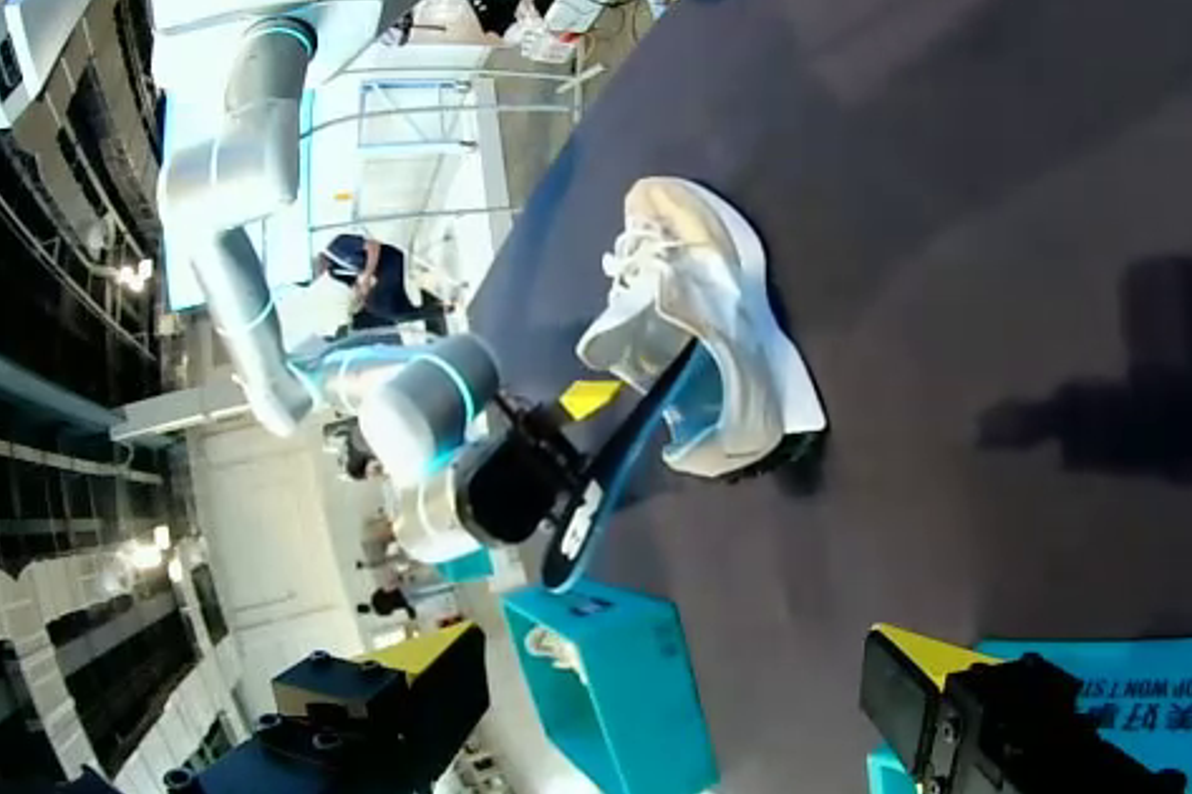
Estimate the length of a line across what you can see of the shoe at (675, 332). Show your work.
Physical span: about 15.2 cm
Opposite edges: (587, 365), (767, 298)
Span in pixels = sqrt((767 - 587)^2 + (365 - 298)^2) = 192 px
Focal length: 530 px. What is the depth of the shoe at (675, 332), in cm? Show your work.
Distance = focal length * physical span / span in pixels = 530 * 15.2 / 192 = 42.0 cm
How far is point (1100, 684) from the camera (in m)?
0.198
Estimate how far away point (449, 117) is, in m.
2.907
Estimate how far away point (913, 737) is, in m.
0.086
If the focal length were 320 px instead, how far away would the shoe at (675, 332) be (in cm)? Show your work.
Distance = focal length * physical span / span in pixels = 320 * 15.2 / 192 = 25.3 cm
